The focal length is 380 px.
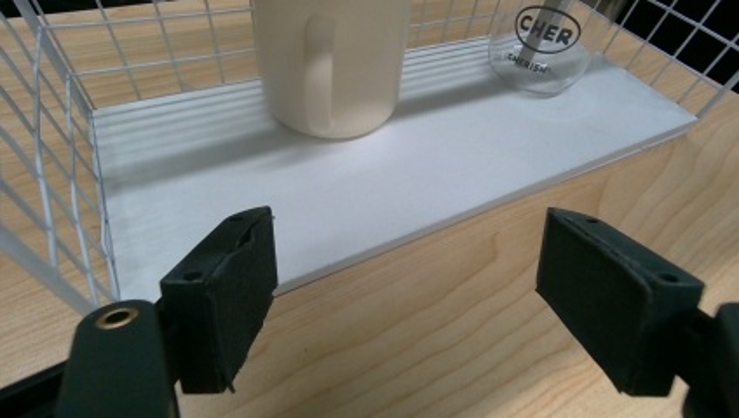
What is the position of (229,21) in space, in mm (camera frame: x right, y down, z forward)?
(-121, -162, 324)

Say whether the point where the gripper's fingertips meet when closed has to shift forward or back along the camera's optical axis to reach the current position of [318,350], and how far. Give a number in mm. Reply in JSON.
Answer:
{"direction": "forward", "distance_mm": 52}

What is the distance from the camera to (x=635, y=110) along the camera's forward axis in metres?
0.28

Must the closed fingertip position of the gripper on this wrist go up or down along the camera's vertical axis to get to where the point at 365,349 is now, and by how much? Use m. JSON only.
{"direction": "down", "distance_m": 0.055}

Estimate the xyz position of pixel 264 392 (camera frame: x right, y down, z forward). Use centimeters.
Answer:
(-4.3, 7.5, 15.3)

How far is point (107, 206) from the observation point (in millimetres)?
183

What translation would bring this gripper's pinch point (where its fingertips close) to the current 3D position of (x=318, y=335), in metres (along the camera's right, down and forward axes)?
(-0.033, 0.049, 0.056)

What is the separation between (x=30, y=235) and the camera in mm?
183

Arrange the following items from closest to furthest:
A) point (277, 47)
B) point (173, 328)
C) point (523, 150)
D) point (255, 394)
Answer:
point (173, 328), point (255, 394), point (277, 47), point (523, 150)

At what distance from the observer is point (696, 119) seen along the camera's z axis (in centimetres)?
28.5

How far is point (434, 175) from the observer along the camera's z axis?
0.715ft

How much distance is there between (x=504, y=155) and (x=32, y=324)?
253mm

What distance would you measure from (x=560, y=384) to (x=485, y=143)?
0.462 feet

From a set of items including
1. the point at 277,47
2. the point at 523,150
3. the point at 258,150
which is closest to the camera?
the point at 277,47

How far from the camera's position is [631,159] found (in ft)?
0.90

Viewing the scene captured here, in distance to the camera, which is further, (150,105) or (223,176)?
(150,105)

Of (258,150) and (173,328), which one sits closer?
(173,328)

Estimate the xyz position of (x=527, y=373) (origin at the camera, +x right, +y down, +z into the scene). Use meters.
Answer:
(0.071, 0.074, 0.170)

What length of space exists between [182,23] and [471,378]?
342mm

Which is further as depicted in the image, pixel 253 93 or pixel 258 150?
pixel 253 93

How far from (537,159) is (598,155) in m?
0.04

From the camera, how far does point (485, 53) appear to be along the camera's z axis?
309 mm

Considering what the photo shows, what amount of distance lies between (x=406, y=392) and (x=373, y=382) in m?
0.01

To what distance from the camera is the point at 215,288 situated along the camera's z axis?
0.07 meters

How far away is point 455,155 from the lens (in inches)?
9.10

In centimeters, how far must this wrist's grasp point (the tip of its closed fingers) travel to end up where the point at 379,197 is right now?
9.1
